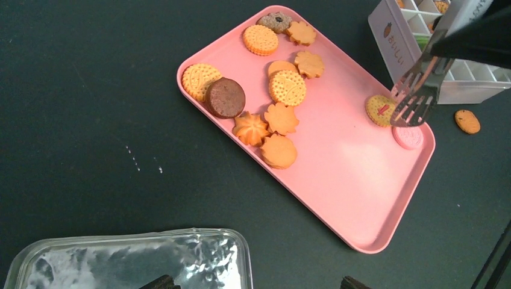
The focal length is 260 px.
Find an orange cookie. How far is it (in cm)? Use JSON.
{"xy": [260, 36], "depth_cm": 34.5}
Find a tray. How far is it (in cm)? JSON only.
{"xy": [352, 177], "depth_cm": 31.1}
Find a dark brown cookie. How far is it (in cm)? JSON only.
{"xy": [224, 93], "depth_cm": 28.1}
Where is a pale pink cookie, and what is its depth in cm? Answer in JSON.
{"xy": [408, 136], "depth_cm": 35.2}
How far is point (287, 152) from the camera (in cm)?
28.4
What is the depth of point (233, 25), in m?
0.358
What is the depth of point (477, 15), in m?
0.217
